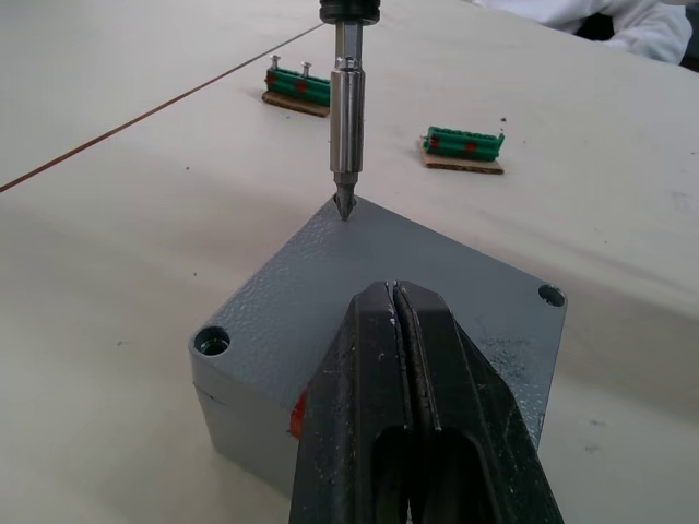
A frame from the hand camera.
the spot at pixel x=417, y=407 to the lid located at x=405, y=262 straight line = 64 mm
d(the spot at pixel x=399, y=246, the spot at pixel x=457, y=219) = 114 mm
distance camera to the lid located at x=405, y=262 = 123 mm
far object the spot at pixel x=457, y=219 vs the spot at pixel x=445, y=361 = the spot at pixel x=457, y=219
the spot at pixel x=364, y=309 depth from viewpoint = 85 mm
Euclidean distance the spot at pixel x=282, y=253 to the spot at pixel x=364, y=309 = 42 mm
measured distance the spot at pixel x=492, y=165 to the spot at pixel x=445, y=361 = 226 mm
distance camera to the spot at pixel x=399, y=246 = 127 mm
